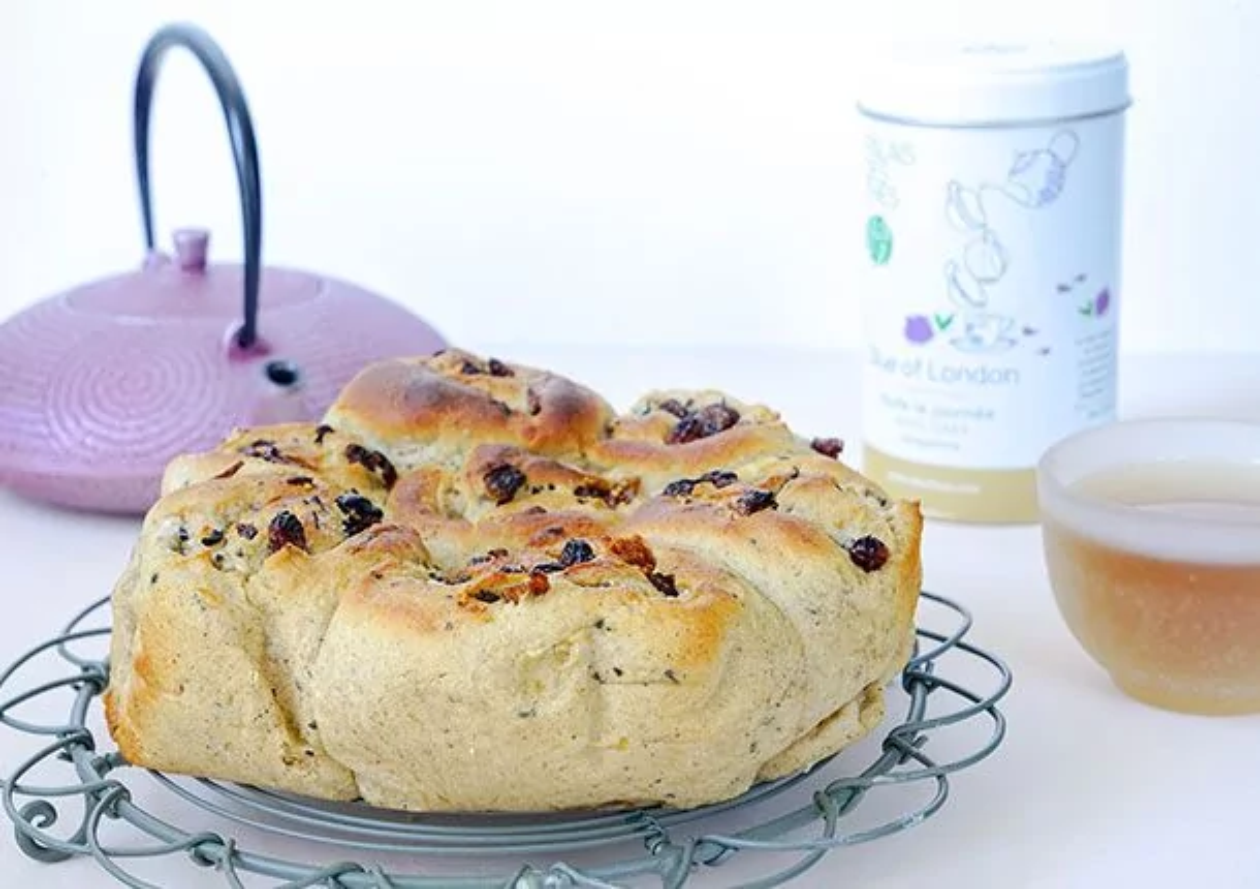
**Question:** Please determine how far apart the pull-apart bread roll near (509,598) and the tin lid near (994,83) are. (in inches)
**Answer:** Around 10.6 in.

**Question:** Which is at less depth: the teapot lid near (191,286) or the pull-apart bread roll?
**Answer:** The pull-apart bread roll is closer.

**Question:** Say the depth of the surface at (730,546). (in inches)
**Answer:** I'd estimate 29.4 in.

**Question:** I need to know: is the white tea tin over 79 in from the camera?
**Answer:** no

